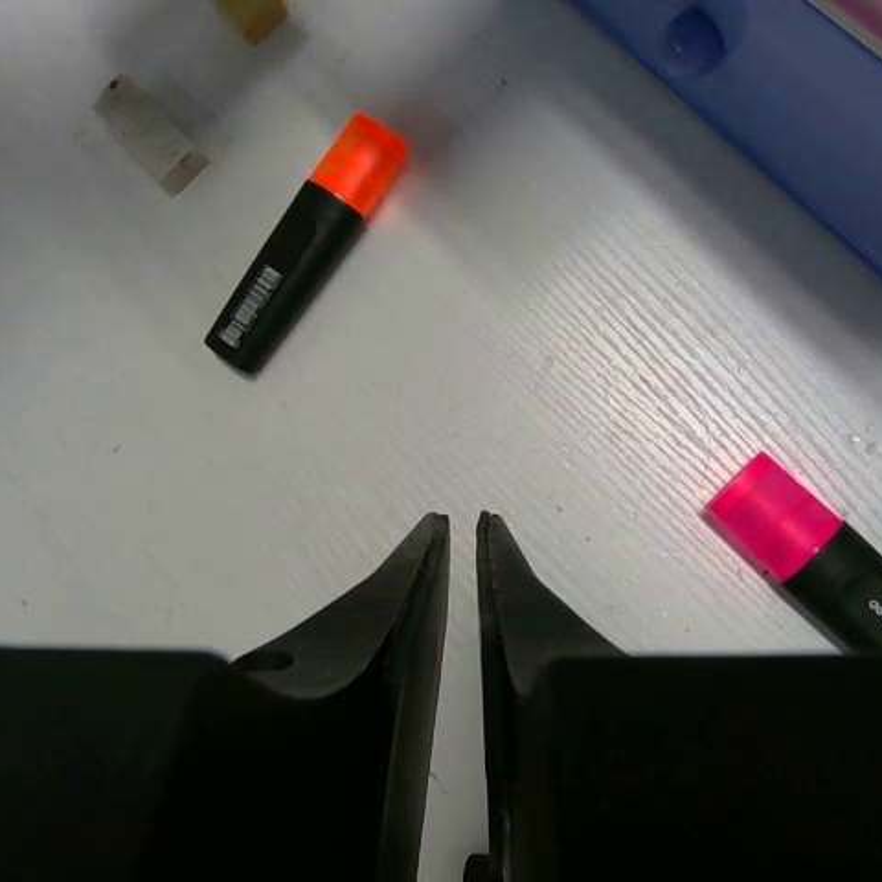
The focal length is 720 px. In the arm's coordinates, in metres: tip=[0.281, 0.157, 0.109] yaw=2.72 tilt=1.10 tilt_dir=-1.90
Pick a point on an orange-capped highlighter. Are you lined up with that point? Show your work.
Orange-capped highlighter: pixel (351, 182)
Where the gripper would land if lowered straight down: (528, 559)
Gap right in the picture ~ -0.062 m
Gap up in the picture ~ 0.136 m
Picture right, in the arm's axes = (cos(yaw), sin(yaw)) = (cos(2.72), sin(2.72)) = (-0.912, 0.409)
Picture up, in the arm's axes = (-sin(yaw), cos(yaw)) = (-0.409, -0.912)
Move = gap right * picture right + gap up * picture up = -0.062 * (-0.912, 0.409) + 0.136 * (-0.409, -0.912) = (0.001, -0.149) m
Target = tip + move = (0.281, 0.157) + (0.001, -0.149) = (0.282, 0.008) m
Length of the move = sqrt(0.001**2 + (-0.149)**2) = 0.149 m
Lined up (within 0.02 m)? 0.149 >= 0.02, so no
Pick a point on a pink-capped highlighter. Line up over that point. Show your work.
Pink-capped highlighter: pixel (789, 533)
Where the gripper would land if lowered straight down: (528, 559)
Gap right in the picture ~ 0.081 m
Gap up in the picture ~ 0.006 m
Picture right, in the arm's axes = (cos(yaw), sin(yaw)) = (cos(2.72), sin(2.72)) = (-0.912, 0.409)
Picture up, in the arm's axes = (-sin(yaw), cos(yaw)) = (-0.409, -0.912)
Move = gap right * picture right + gap up * picture up = 0.081 * (-0.912, 0.409) + 0.006 * (-0.409, -0.912) = (-0.076, 0.028) m
Target = tip + move = (0.281, 0.157) + (-0.076, 0.028) = (0.205, 0.185) m
Length of the move = sqrt((-0.076)**2 + 0.028**2) = 0.081 m
Already lined up (within 0.02 m)? 0.081 >= 0.02, so no
